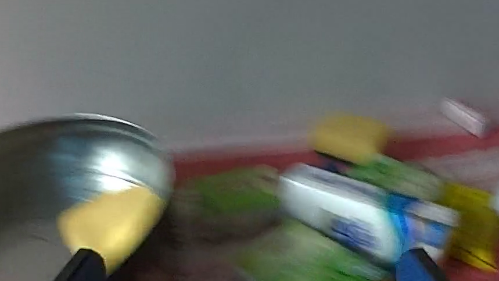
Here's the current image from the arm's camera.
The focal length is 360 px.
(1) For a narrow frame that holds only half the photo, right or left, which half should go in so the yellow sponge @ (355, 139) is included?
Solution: right
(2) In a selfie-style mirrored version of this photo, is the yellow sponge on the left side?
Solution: yes
